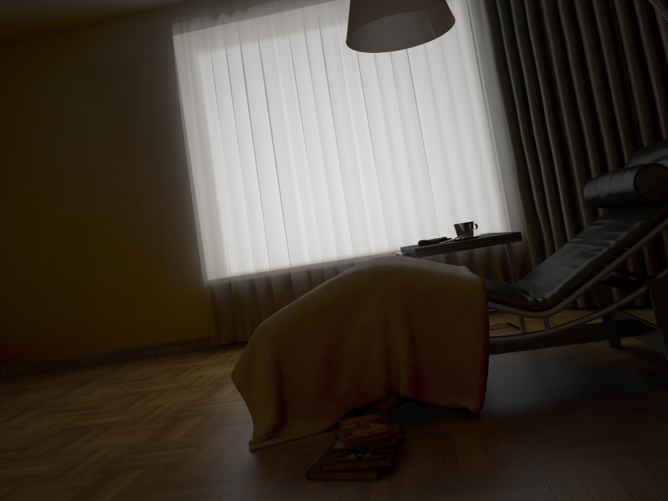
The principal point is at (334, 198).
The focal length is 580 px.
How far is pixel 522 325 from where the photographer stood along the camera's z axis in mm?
2877

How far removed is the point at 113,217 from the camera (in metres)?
4.13

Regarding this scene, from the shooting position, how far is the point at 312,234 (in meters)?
3.83

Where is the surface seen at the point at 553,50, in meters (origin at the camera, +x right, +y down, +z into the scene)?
(1.25, -0.84, 3.28)

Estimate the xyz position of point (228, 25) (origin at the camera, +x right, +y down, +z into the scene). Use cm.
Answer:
(-73, -120, 400)

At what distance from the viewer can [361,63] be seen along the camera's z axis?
3.83m

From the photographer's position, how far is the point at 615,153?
309 centimetres

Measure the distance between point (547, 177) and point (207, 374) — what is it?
7.34ft

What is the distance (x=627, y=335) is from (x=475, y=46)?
2211mm

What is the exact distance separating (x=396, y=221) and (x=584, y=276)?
196 cm

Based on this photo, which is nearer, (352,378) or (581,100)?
(352,378)

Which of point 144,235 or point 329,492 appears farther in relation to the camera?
point 144,235

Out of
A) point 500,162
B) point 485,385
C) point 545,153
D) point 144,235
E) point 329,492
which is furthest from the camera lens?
point 144,235

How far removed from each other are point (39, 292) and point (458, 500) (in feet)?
12.4

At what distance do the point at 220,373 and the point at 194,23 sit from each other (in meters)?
2.37

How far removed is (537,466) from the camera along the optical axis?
4.58 feet

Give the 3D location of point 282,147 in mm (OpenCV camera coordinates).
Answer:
(-344, -346, 3867)

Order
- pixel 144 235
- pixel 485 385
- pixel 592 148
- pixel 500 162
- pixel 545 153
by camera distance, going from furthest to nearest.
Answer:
pixel 144 235
pixel 500 162
pixel 545 153
pixel 592 148
pixel 485 385

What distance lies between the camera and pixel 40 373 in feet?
13.6

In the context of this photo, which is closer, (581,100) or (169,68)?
(581,100)

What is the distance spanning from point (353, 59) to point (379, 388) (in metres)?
2.52

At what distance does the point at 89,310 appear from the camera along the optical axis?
13.5 ft

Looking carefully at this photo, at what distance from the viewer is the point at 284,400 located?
1.93 m
